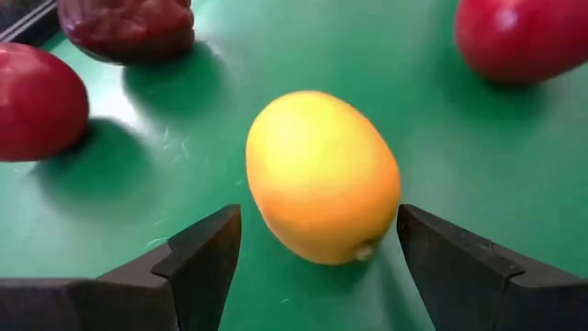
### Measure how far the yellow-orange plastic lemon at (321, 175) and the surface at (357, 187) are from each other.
roughly 0.5 in

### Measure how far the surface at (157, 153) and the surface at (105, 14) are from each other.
roughly 3.6 in

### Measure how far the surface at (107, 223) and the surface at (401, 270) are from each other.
roughly 5.9 in

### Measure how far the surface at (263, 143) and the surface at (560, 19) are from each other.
roughly 5.2 in

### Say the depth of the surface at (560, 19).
Close to 4.7 in.

